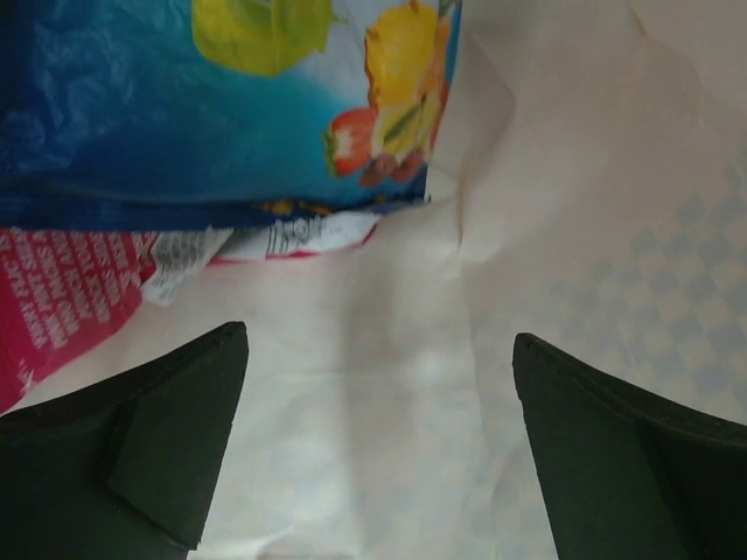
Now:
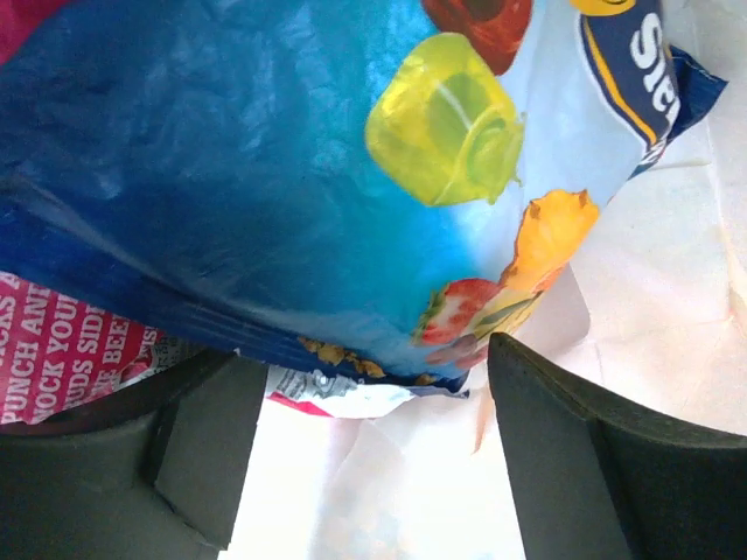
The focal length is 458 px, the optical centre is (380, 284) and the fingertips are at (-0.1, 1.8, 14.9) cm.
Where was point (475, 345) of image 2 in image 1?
[395, 160]
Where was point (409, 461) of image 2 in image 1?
[406, 270]
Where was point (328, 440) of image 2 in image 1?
[329, 275]
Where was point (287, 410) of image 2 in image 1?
[285, 258]
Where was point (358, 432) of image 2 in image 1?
[353, 262]
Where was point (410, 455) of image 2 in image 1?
[405, 268]
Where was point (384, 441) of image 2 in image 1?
[378, 262]
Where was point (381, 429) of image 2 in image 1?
[372, 254]
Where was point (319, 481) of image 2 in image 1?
[331, 309]
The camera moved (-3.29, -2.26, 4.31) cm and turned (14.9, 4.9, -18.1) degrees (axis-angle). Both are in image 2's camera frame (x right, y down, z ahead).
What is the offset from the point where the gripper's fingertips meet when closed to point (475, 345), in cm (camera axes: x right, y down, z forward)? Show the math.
Match in image 1: (395, 160)
Lens distortion: small
Corrected for the turn = (395, 160) rotated by (-14.9, -4.9, 18.1) degrees = (375, 285)
Disparity in x = 375 - 475 = -100 px
Pixels from centre = 375 - 380 = -5 px
Depth = (focal length * move right - pixels from centre * move ahead) / disparity = (458 * (-3.29) - (-5) * 4.31) / (-100) = (-1506.82 - (-21.55)) / (-100) = -1485.27 / (-100) = 14.9 cm
Right of the camera = (x - centre x) * depth / focal length = (475 - 380) * 14.9 / 458 = 3.1 cm
Down from the camera = (y - centre y) * depth / focal length = (345 - 284) * 14.9 / 458 = 2.0 cm
From the fingertips = (right, down, depth) - fingertips = (3.1, 2.0, 14.9) - (-0.1, 1.8, 14.9) = (3.2, 0.2, 0.0) cm
Would closing now pinch that exact spot? maybe
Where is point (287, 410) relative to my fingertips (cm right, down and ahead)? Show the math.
Match in image 1: (285, 258)
Lens distortion: small
Corrected for the turn = (285, 258) rotated by (-14.9, -4.9, 18.1) degrees = (237, 341)
Disparity in y = 341 - 410 = -69 px
Pixels from centre = 341 - 284 = 57 px
Depth = (focal length * move down - pixels from centre * move ahead) / disparity = (458 * (-2.26) - 57 * 4.31) / (-69) = (-1035.08 - 245.67) / (-69) = -1280.75 / (-69) = 18.6 cm
Right of the camera = (x - centre x) * depth / focal length = (287 - 380) * 18.6 / 458 = -3.8 cm
Down from the camera = (y - centre y) * depth / focal length = (410 - 284) * 18.6 / 458 = 5.1 cm
From the fingertips = (right, down, depth) - fingertips = (-3.8, 5.1, 18.6) - (-0.1, 1.8, 14.9) = (-3.7, 3.3, 3.7) cm
Would closing now pinch that exact spot? no
